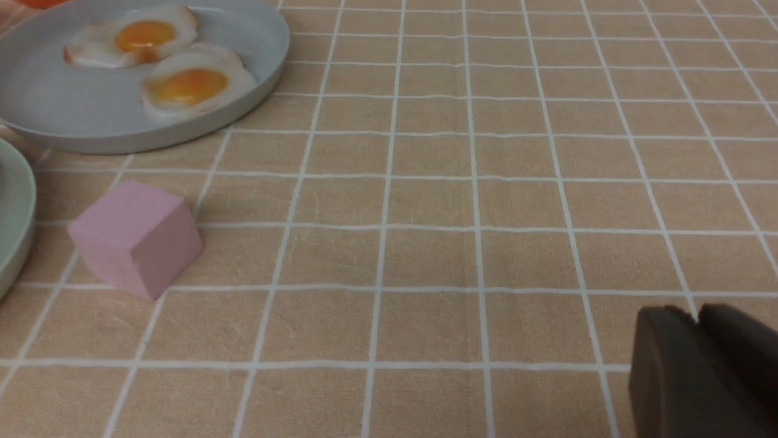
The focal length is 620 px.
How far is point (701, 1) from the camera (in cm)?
51.4
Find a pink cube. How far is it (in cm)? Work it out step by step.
Location: (136, 237)
Edge pixels: (98, 277), (178, 196)
Size in pixels = sqrt((178 - 98)^2 + (277 - 196)^2) = 114 px
Real size ≈ 5.2 cm
Depth = focal length * real size / size in pixels = 620 * 5.2 / 114 = 28.3 cm
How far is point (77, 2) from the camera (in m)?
0.440
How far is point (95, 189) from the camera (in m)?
0.329
